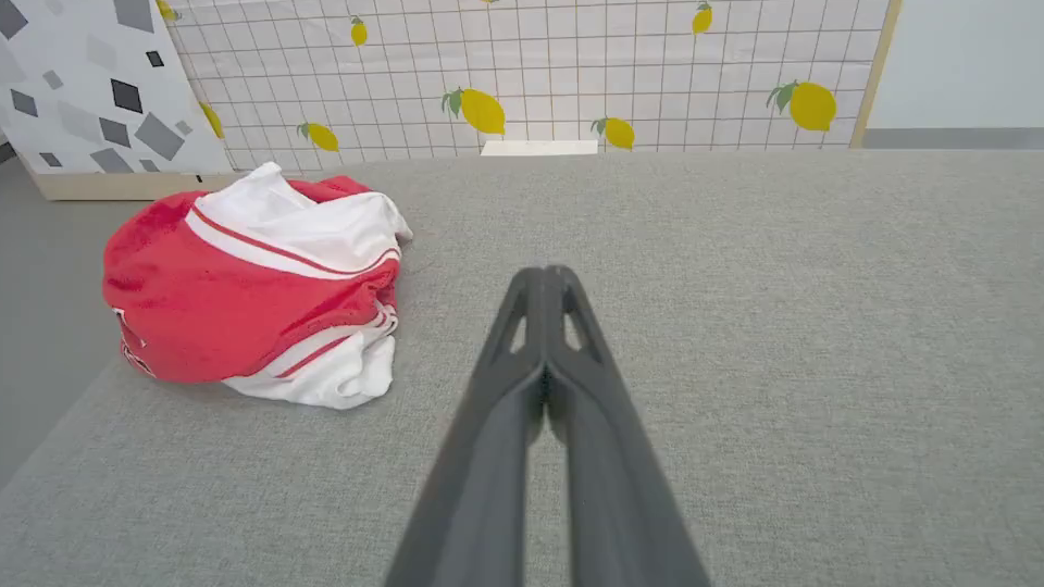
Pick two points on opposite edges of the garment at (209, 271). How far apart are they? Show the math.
True span ≈ 18.3 cm
Edges: (104, 256), (394, 299)
Span in the image = √((394 − 104)² + (299 − 256)²) = 293 px
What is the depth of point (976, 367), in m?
0.25
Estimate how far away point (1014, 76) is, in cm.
100.9
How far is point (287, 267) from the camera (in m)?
0.30
